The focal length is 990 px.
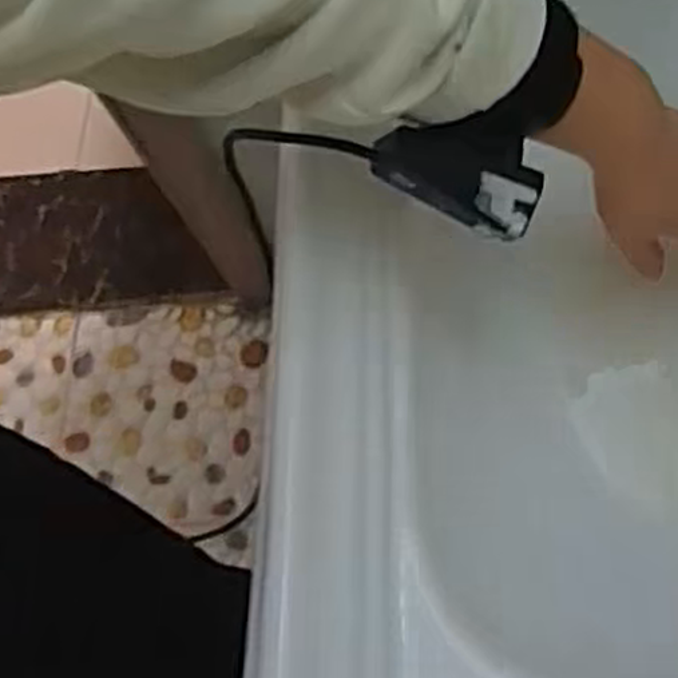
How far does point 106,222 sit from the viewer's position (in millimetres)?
1459

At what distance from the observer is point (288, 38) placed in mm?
348

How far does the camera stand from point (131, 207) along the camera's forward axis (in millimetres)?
1454

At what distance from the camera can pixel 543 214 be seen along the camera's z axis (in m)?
0.56

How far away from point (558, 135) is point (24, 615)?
1000 millimetres

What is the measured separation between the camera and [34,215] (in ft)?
4.97

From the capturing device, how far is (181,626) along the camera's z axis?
1226 millimetres

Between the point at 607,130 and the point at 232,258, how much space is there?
850 millimetres

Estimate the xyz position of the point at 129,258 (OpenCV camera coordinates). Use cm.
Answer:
(-28.2, -11.9, 143.3)

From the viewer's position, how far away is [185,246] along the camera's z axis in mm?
1407

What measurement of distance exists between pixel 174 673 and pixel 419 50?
3.266 ft

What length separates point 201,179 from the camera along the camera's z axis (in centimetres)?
107.4

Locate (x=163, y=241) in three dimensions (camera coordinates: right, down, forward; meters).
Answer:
(-0.235, -0.142, 1.421)

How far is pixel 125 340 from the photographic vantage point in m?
1.42

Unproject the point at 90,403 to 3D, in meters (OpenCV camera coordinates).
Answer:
(-0.311, 0.073, 1.374)
